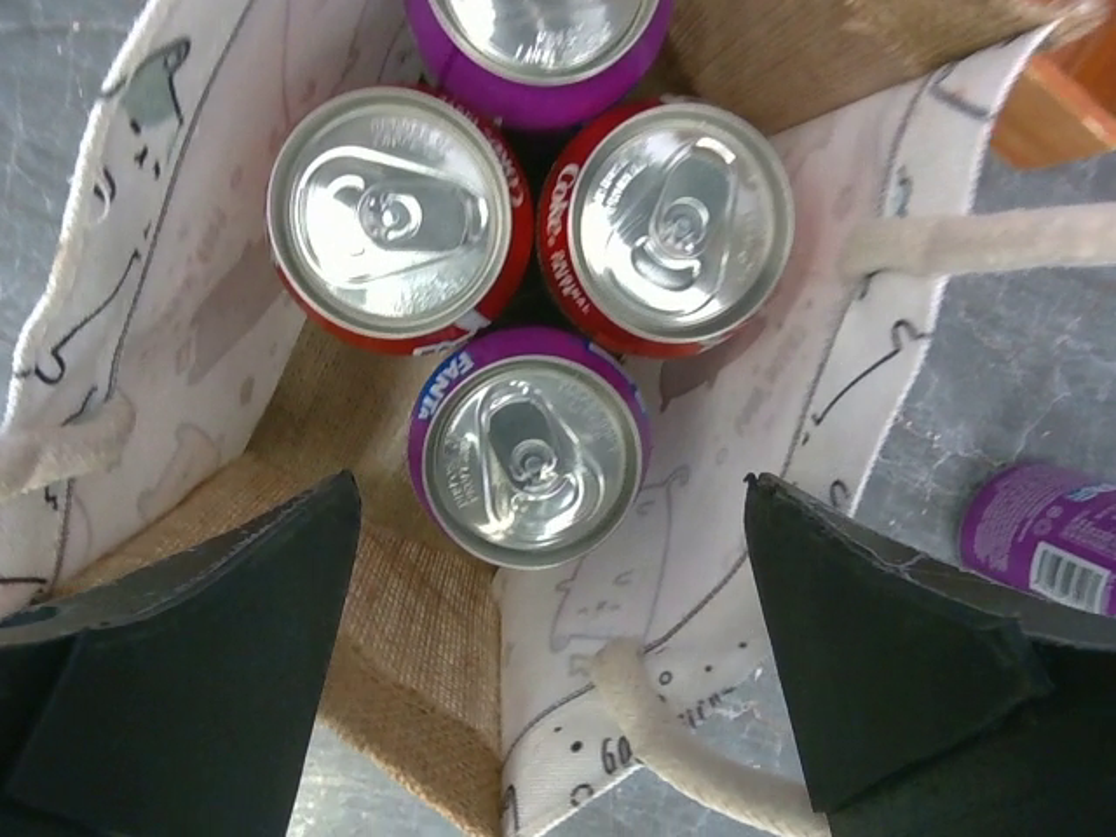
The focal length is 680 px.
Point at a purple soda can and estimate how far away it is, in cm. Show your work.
Position in the image: (529, 445)
Edges: (461, 544), (594, 346)
Span in pixels = √((594 - 461)² + (544 - 346)²) = 239 px
Real span ≈ 5.9 cm
Distance = focal length · real span / span in pixels = 680 · 5.9 / 239 = 16.8 cm
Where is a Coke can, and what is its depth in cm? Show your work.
Position in the image: (401, 213)
Edges: (267, 220), (532, 220)
Span in pixels = 532 - 267 = 265 px
Real span ≈ 5.9 cm
Distance = focal length · real span / span in pixels = 680 · 5.9 / 265 = 15.1 cm
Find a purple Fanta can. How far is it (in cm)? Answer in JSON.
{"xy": [1040, 523], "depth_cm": 26.2}
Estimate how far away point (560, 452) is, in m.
0.168
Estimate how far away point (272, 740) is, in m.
0.106
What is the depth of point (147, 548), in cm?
17.5
